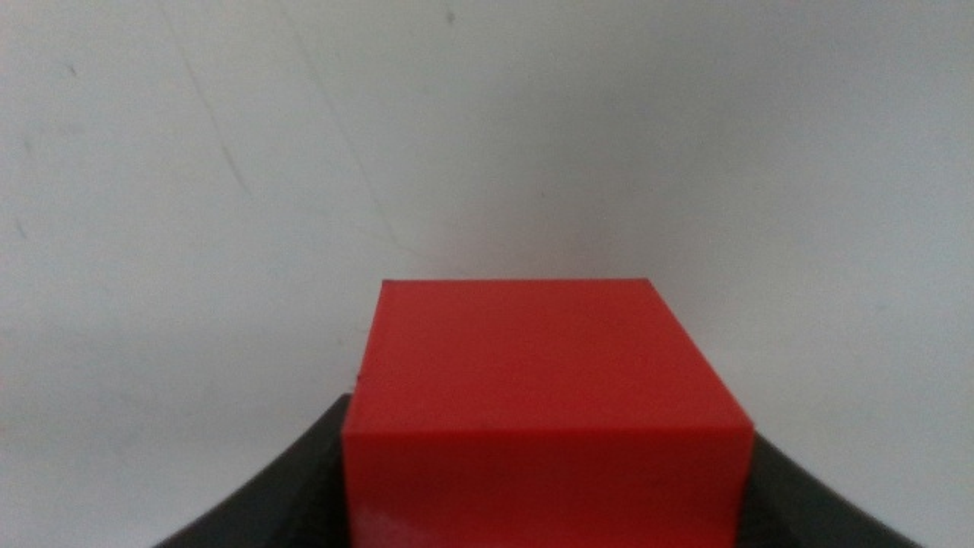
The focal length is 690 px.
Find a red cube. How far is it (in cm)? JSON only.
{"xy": [550, 431], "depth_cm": 9.1}
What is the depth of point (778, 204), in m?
0.167
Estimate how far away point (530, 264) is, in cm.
16.6
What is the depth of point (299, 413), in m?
0.170
